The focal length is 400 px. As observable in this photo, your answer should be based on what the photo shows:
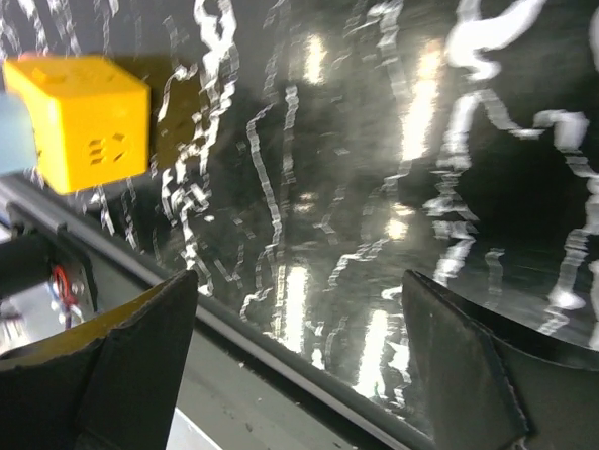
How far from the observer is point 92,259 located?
39.7 cm

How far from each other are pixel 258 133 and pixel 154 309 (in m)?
0.117

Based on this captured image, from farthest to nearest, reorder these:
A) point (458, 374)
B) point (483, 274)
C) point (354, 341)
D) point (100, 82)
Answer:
point (100, 82), point (354, 341), point (483, 274), point (458, 374)

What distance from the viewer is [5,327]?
766mm

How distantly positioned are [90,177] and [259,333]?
14.4 cm

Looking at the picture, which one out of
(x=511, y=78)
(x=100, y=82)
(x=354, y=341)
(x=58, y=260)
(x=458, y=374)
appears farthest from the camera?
(x=58, y=260)

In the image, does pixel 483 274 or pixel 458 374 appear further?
pixel 483 274

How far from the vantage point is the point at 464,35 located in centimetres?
12.7

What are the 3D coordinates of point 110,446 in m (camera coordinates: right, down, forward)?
(-0.040, 0.047, 0.083)

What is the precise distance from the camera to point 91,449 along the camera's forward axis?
0.248 feet

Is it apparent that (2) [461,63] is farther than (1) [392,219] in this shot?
No

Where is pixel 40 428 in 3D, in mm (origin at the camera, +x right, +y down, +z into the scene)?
(-41, 32, 62)

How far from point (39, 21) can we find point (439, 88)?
318 millimetres

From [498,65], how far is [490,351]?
0.303 ft

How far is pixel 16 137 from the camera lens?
217mm

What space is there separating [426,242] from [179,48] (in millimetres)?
165

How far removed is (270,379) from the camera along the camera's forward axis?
0.889 ft

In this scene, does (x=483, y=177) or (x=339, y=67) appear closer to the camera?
(x=483, y=177)

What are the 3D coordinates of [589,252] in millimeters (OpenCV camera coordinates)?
(93, 9, 125)

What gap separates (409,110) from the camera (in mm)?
147

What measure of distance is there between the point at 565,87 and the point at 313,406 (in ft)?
0.720

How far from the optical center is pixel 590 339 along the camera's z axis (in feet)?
0.437

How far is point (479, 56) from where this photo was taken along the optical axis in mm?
127
